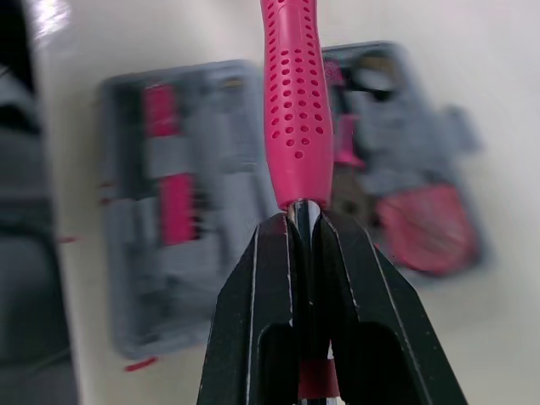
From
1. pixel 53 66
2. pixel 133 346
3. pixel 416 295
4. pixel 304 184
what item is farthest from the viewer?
pixel 53 66

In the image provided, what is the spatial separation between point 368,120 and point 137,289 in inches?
8.12

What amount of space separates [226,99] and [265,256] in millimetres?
209

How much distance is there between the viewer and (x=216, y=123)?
0.817 ft

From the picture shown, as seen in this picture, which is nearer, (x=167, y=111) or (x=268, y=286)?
(x=268, y=286)

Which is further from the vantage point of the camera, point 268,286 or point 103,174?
point 103,174

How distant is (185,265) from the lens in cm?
21.2

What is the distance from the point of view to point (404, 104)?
26.5cm

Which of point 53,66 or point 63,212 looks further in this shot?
point 53,66

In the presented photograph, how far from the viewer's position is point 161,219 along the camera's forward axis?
218 millimetres

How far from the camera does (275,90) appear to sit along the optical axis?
0.115 metres

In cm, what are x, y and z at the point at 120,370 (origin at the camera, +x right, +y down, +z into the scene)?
(-8.9, 10.0, 19.5)

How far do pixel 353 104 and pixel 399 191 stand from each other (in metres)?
0.080

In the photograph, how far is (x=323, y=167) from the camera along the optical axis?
0.336 ft

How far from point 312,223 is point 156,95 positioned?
0.681 ft

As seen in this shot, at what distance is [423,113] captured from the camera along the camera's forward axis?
0.266 metres

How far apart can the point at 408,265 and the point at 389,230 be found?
27 millimetres

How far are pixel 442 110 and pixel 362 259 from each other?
26.7 centimetres

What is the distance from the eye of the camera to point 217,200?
8.94 inches

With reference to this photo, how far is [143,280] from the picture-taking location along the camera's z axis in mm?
208

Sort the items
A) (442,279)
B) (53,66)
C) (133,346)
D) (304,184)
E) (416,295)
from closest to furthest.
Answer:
(416,295), (304,184), (133,346), (442,279), (53,66)

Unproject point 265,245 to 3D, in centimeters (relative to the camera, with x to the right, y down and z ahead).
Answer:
(-0.1, 0.9, 7.2)

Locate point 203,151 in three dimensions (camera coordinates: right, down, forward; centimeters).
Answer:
(-4.8, -3.7, 24.2)
